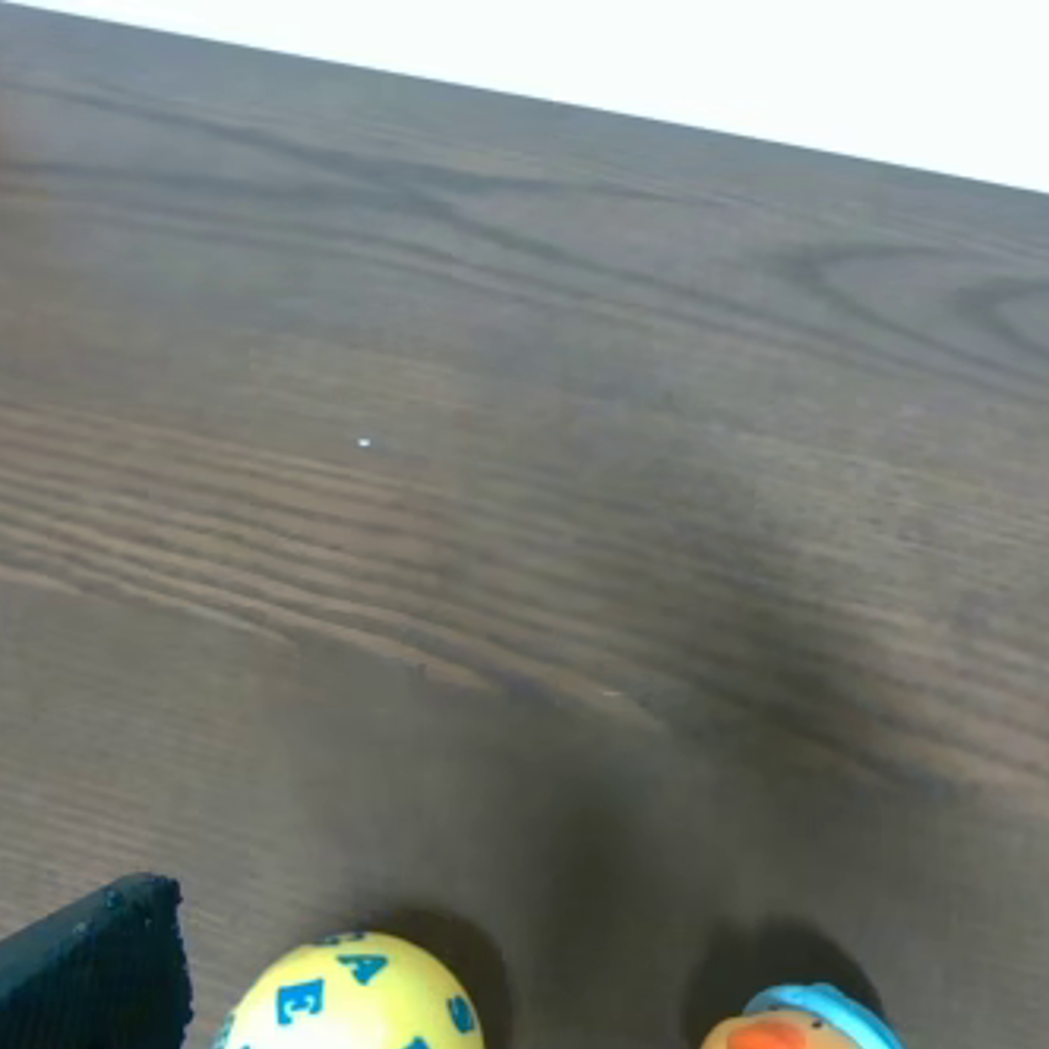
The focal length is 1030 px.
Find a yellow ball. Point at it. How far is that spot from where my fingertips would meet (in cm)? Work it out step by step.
Where the fingertips would meet: pixel (650, 935), depth ≈ 9.5 cm
Yellow ball: pixel (349, 1047), depth ≈ 23.1 cm
Forward = object depth - fingertip depth = 23.1 - 9.5 = 13.6 cm
Right of the fingertips ≈ -7.0 cm
Down from the fingertips ≈ 7.4 cm
Total distance = √(forward² + right² + down²) = √(13.6² + (-7.0)² + 7.4²) = 17.0 cm
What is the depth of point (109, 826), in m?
0.320
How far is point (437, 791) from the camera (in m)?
0.333
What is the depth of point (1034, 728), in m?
0.360
